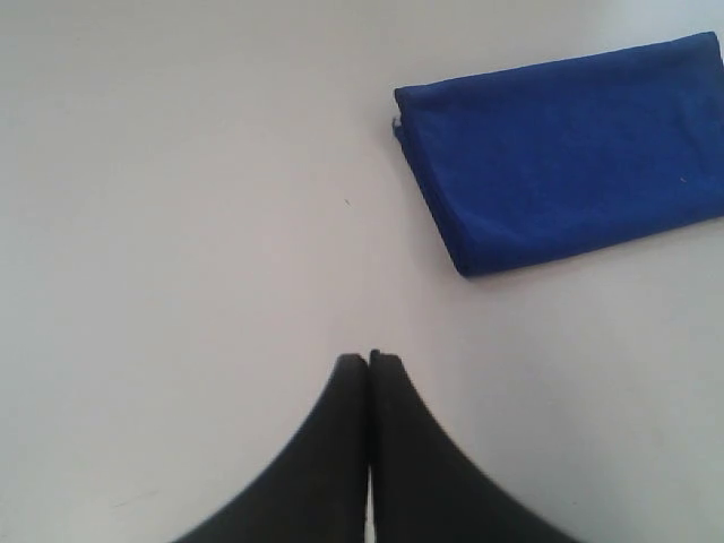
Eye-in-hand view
1. What is the range offset of the surface at (428, 28) behind the surface at (553, 218) in cm?
12.1cm
2. How far into the scene is the blue towel seen at (571, 147), counting from the camera in cm?
43.6cm
3. How far back from the lens is the surface at (660, 76) in cm?
47.3cm
4. How far from the camera would you say the surface at (450, 285) is in cm?
38.8cm
